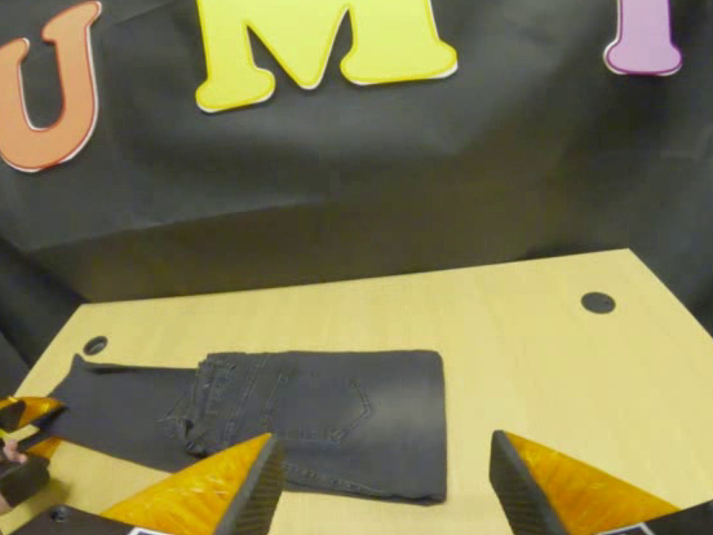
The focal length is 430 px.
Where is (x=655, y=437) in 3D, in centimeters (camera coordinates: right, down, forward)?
(31.3, 20.4, 31.7)

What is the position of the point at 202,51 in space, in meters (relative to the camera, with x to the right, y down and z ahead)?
(-0.207, -0.320, 0.446)

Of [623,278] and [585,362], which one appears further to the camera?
[623,278]

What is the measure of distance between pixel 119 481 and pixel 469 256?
62.8 centimetres

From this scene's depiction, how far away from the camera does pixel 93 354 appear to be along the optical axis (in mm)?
606

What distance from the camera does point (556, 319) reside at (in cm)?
52.6

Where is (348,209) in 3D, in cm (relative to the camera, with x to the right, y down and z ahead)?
(-1.2, -9.3, 58.2)

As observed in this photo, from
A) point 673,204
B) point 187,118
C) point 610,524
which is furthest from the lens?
point 673,204

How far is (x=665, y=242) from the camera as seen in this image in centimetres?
60.9

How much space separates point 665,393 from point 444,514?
11.88 inches

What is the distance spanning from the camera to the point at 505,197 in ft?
1.87

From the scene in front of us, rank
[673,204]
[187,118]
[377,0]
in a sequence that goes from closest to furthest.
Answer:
1. [377,0]
2. [187,118]
3. [673,204]

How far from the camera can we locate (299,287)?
2.301 feet

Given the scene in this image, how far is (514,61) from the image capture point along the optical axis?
1.447ft

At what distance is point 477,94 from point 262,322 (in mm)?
485

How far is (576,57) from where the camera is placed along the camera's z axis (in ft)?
1.41

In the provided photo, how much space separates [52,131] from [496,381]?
778mm

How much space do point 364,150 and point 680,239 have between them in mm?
604

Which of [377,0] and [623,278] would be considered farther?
[623,278]

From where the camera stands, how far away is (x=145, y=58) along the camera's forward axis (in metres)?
0.45

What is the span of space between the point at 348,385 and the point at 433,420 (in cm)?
11.0

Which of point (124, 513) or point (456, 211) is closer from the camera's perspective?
point (124, 513)

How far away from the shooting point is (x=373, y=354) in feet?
1.64
